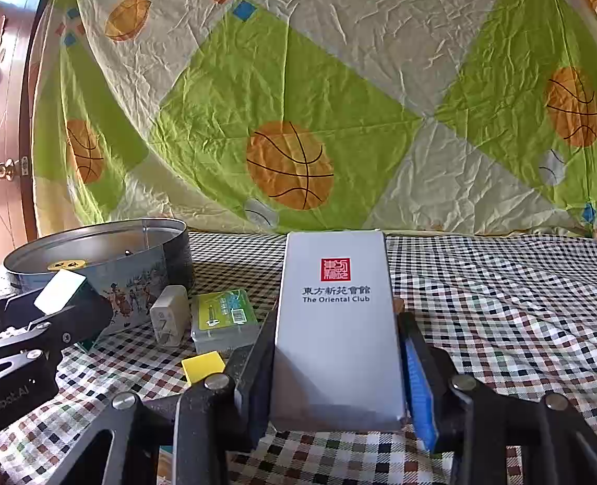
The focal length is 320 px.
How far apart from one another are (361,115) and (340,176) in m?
0.110

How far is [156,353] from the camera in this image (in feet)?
0.760

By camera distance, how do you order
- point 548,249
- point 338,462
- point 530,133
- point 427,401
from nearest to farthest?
1. point 427,401
2. point 338,462
3. point 548,249
4. point 530,133

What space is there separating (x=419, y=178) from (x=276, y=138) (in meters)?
0.255

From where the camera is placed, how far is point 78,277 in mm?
148

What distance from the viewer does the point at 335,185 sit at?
21.30 inches

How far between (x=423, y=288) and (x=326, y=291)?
0.252 metres

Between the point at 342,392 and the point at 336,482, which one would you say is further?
the point at 336,482

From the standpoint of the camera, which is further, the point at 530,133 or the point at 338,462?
the point at 530,133

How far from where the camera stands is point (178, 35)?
0.514 meters

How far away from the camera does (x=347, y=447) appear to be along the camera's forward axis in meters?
0.141

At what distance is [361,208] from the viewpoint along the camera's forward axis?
21.52 inches

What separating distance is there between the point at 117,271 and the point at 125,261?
0.013m

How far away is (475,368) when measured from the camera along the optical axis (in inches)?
7.39

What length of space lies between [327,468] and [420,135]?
1.630 ft

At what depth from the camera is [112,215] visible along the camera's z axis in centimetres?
64.7

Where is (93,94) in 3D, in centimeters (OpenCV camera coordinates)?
(-50.1, -34.3, 59.0)

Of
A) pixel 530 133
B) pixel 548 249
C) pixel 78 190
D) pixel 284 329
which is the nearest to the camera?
pixel 284 329

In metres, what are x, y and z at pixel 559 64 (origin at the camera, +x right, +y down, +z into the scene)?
(0.478, -0.340, 0.379)

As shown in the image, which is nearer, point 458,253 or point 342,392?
point 342,392

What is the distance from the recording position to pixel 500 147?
45.5 cm

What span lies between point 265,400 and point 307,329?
2.8cm

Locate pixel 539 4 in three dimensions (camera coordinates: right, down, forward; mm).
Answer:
(445, -466, 352)
